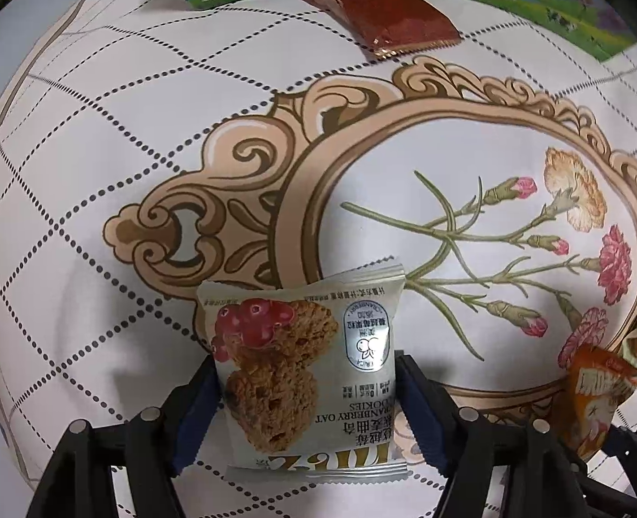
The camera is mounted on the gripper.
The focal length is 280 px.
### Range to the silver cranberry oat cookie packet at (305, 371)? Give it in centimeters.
Close to 8.9 cm.

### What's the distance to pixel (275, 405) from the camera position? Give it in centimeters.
About 8.7 cm.

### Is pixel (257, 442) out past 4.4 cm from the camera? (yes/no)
Yes.

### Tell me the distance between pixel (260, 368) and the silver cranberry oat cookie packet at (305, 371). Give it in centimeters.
1.6 cm or so.

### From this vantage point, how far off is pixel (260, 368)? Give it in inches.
About 3.5 in from the camera.

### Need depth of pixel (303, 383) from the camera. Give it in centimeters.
Its depth is about 8.8 cm.

